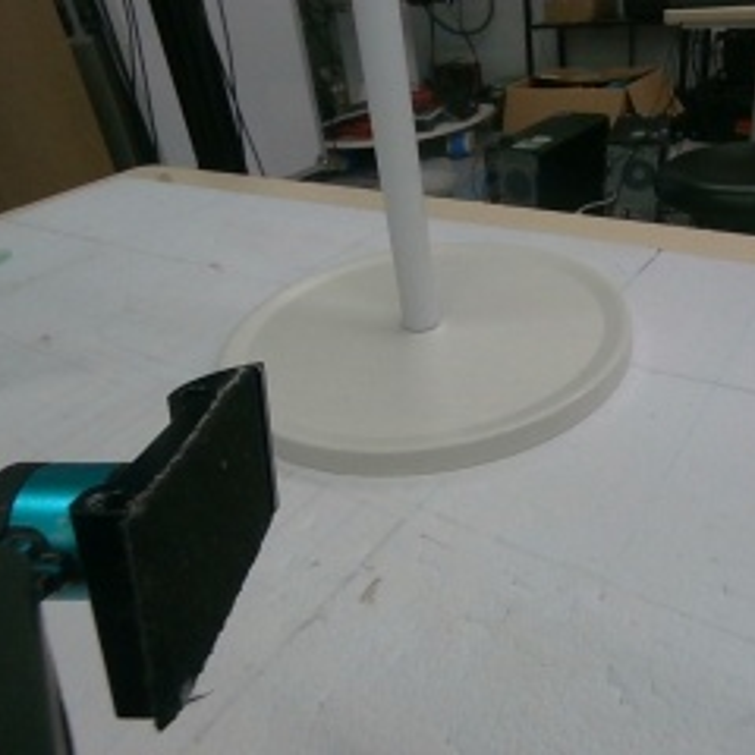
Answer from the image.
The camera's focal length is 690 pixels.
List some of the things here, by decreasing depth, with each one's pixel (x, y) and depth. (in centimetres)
cardboard box: [611, 92]; 231.0 cm
black computer tower: [637, 143]; 173.0 cm
black computer tower: [558, 162]; 170.6 cm
white round base stand: [526, 344]; 31.9 cm

